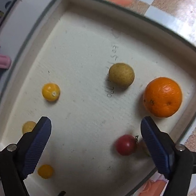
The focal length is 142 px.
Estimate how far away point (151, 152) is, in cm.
8.5
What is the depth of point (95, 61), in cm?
16.7
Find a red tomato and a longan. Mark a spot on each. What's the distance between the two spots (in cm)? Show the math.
Red tomato: pixel (125, 144), depth: about 13.2 cm
Longan: pixel (121, 75), depth: about 13.4 cm
Gap across the image: about 7.0 cm
Depth gap = 13.4 - 13.2 = 0.2 cm
Total distance = sqrt(gap across the image^2 + depth gap^2) = sqrt(7.0^2 + 0.2^2) = 7.0 cm
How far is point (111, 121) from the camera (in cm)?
15.6
